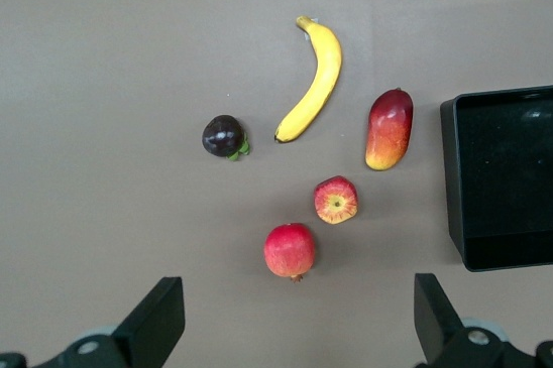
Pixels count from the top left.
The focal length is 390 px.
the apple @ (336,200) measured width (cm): 6
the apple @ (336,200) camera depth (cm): 56
